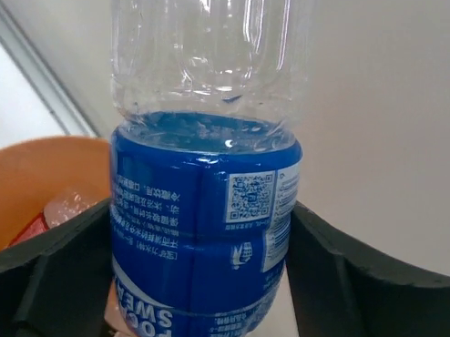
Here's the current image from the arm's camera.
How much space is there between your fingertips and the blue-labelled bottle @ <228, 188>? 2.0 in away.
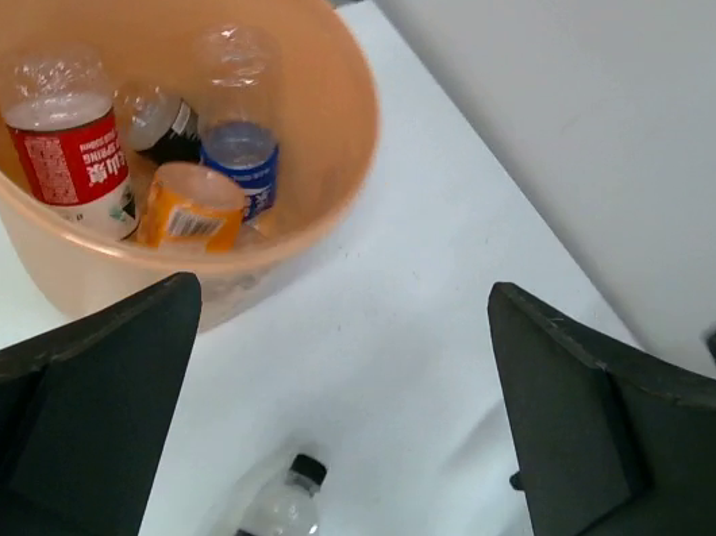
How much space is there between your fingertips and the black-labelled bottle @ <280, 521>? 12.6 in away.
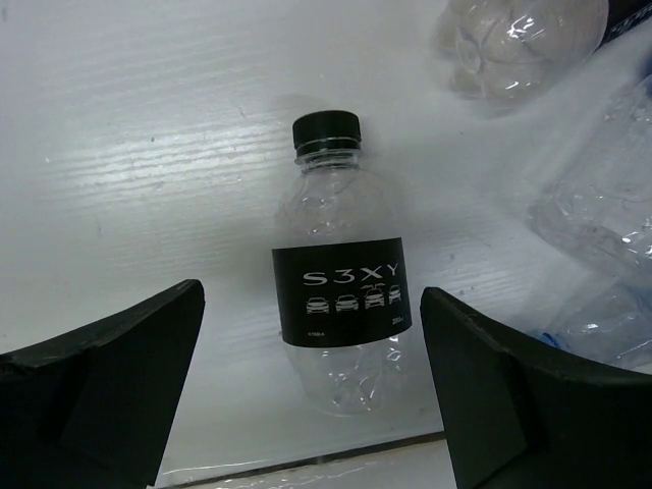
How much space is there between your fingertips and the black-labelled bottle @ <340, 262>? 0.8 in away.
